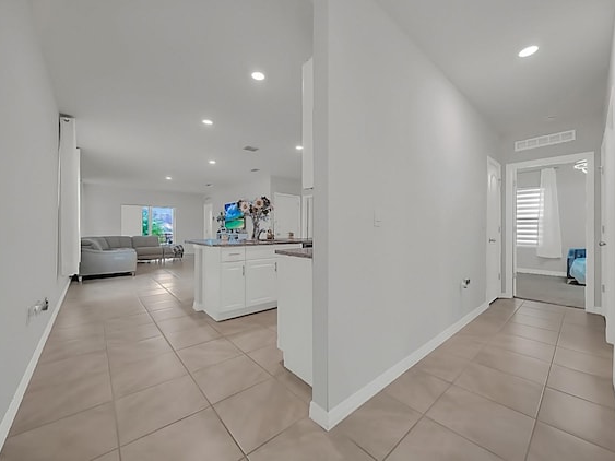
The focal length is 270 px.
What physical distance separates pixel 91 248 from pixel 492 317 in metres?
8.01

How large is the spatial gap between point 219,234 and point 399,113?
386 centimetres

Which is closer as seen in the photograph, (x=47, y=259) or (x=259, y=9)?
(x=259, y=9)

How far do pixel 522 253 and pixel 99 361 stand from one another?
26.6ft

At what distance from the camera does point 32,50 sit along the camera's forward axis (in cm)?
212

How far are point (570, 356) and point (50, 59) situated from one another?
17.4ft

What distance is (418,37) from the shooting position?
208cm

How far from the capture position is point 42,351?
8.14ft

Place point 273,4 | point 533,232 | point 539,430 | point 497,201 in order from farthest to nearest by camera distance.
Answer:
point 533,232, point 497,201, point 273,4, point 539,430

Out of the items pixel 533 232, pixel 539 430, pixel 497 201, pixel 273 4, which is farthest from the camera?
pixel 533 232

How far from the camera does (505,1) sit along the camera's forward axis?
68.3 inches

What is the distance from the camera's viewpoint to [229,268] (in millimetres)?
3282

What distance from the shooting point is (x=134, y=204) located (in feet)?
34.3

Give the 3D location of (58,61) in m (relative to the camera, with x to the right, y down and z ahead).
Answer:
(-2.29, -1.56, 2.60)

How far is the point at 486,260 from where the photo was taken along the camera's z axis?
3.48m

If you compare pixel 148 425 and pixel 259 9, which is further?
pixel 259 9

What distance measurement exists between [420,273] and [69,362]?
2.98 m

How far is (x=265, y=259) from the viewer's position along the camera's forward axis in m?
3.63

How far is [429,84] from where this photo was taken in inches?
92.7

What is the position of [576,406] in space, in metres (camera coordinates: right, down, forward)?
(1.65, 1.08, 1.55)

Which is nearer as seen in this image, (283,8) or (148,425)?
(148,425)

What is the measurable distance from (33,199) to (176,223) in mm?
9695

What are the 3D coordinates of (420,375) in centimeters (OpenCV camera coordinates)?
(85, 108, 196)
